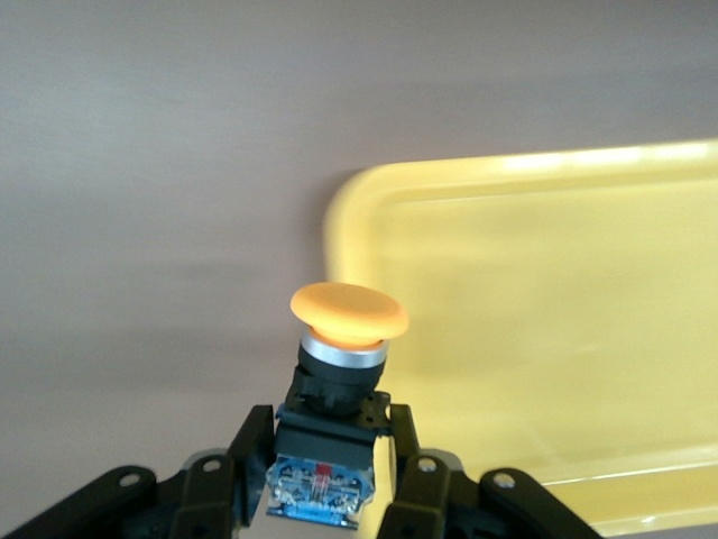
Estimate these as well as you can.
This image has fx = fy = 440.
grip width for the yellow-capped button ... 3.7 cm
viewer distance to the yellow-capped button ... 13.7 cm
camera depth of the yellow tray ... 28.0 cm
